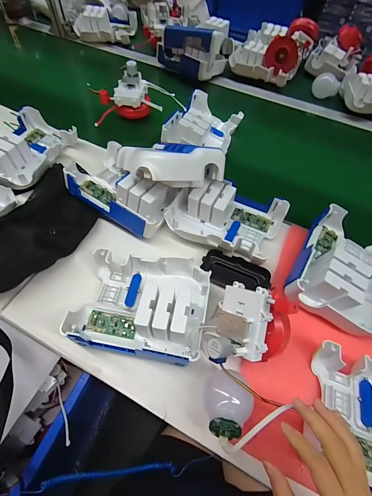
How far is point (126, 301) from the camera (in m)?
0.338
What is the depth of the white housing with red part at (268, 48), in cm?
78.0
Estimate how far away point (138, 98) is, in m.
0.571
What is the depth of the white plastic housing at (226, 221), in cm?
45.1
